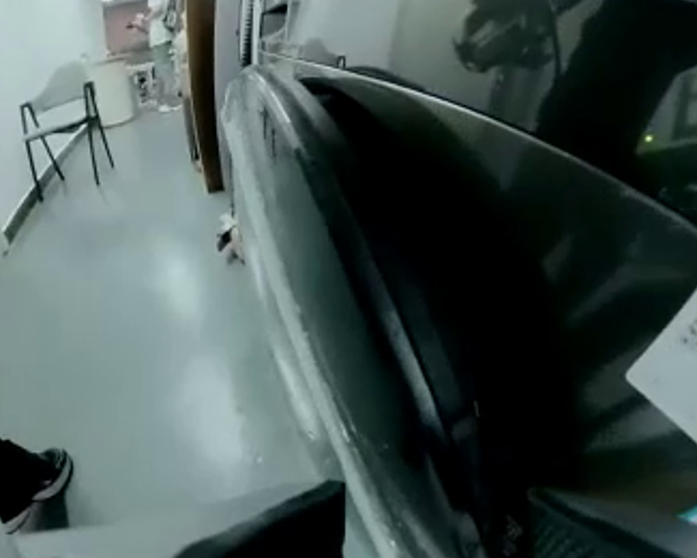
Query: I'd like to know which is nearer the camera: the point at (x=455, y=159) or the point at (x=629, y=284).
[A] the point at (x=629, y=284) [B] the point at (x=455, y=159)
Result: [A]
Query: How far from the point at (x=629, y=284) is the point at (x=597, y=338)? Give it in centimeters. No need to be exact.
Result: 2cm
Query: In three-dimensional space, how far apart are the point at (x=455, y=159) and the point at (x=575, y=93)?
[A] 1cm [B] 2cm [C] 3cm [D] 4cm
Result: [D]
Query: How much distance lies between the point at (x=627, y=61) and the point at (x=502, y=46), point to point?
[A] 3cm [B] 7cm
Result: [A]
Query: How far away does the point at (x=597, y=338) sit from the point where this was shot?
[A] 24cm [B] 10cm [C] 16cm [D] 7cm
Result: [D]
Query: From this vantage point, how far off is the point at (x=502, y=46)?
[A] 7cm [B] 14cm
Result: [A]
